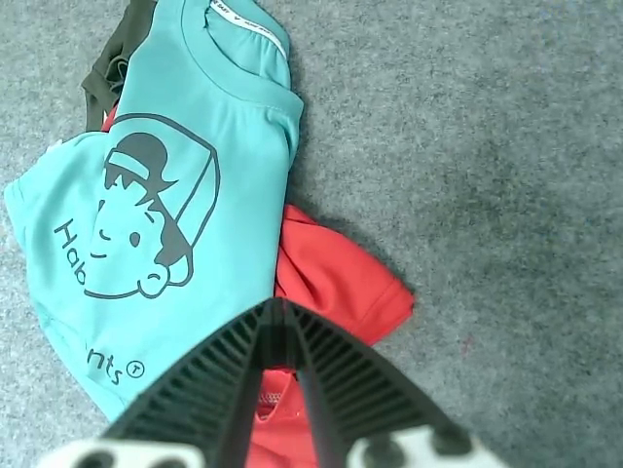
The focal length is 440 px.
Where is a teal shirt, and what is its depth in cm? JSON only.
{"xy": [146, 221], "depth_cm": 29.2}
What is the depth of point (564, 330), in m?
0.27
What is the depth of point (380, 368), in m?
0.10
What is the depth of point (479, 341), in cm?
27.4
